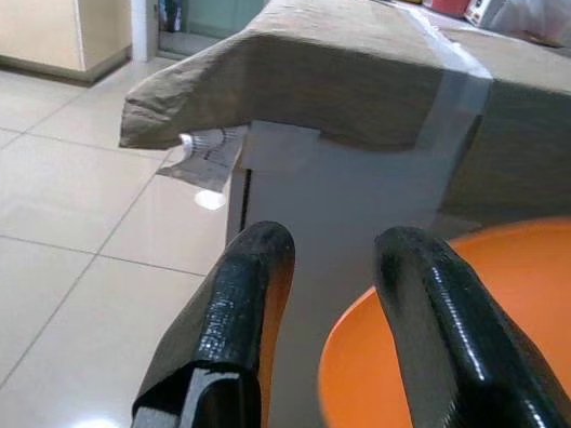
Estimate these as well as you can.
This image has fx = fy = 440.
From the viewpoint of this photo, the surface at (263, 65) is 0.375 m away.
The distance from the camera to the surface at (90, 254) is 1.101 m.
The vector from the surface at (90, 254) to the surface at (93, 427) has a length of 0.442 m.
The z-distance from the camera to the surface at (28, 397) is 0.816 m.
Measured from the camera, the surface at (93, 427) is 0.797 m away.
